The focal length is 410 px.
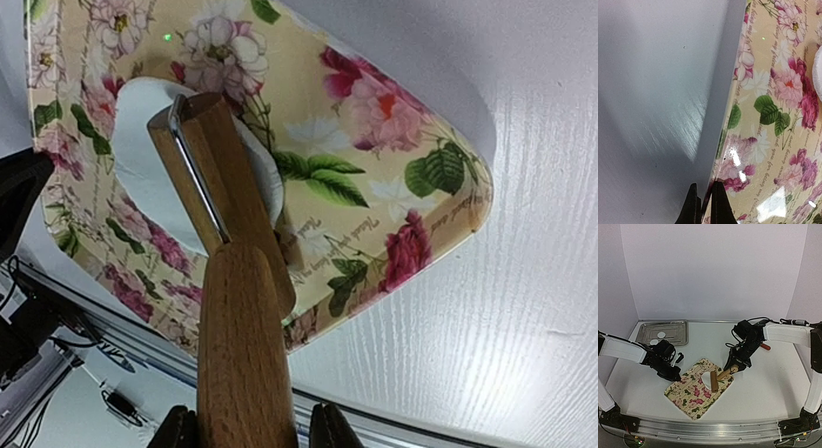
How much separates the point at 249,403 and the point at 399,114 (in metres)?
0.094

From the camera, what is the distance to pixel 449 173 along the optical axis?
0.418 ft

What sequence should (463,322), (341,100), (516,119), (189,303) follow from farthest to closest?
(189,303) → (463,322) → (341,100) → (516,119)

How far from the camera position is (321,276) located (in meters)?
0.190

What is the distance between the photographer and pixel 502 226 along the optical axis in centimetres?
13.5

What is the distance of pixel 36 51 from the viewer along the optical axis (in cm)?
17.1

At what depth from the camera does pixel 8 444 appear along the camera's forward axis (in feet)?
1.901

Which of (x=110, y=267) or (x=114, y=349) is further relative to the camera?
(x=114, y=349)

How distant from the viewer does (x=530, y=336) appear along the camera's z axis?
16.2cm

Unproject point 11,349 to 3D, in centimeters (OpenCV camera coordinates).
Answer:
(-36.9, 16.7, 41.5)

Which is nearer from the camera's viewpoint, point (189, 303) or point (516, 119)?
point (516, 119)

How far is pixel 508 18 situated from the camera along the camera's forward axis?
9.1cm

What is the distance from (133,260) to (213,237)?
0.564 feet

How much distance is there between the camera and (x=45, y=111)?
0.679ft

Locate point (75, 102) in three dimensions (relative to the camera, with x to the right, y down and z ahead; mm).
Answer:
(-124, -68, 196)

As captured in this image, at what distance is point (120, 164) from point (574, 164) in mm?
191

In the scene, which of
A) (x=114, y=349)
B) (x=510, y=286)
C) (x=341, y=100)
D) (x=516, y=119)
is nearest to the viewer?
(x=516, y=119)

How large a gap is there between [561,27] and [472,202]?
2.39 inches

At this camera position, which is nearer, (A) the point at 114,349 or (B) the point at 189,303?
(B) the point at 189,303

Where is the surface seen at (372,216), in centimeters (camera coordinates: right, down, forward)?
(2.9, -0.3, 15.5)

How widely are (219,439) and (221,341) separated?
2.9 centimetres

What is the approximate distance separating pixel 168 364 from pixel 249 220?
1.087ft

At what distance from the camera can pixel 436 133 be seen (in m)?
0.121
